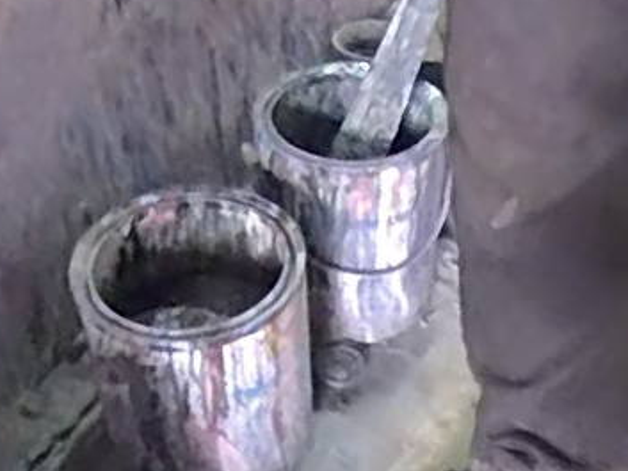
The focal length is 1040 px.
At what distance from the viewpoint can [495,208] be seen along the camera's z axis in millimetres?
612

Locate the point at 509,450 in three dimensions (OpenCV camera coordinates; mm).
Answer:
(135, 148, 711)

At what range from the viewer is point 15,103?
775mm

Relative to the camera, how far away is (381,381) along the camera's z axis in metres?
0.94

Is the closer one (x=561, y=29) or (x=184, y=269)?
(x=561, y=29)

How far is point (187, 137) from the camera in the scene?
1.01 metres

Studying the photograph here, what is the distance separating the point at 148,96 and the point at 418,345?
33.6 cm

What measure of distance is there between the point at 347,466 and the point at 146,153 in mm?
334

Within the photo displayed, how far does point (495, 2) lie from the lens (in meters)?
0.51

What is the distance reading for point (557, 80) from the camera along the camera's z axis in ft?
1.73

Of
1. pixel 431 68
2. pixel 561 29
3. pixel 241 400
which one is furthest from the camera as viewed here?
pixel 431 68

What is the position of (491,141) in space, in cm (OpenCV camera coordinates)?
(9.6, -5.1, 56.2)

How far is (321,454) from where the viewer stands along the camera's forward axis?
870 mm

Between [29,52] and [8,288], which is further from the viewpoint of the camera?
[8,288]

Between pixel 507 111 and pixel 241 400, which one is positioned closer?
pixel 507 111

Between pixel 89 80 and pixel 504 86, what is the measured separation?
1.395ft

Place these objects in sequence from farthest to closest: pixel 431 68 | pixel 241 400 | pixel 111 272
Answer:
pixel 431 68
pixel 111 272
pixel 241 400

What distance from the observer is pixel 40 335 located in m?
0.91

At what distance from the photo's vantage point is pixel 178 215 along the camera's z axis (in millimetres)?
833

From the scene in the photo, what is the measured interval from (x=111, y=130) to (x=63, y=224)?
0.09m

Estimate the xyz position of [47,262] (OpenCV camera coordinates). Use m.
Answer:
(-0.226, 0.023, 0.896)

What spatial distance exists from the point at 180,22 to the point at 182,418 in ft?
1.25

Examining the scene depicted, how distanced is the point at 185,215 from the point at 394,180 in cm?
17.0
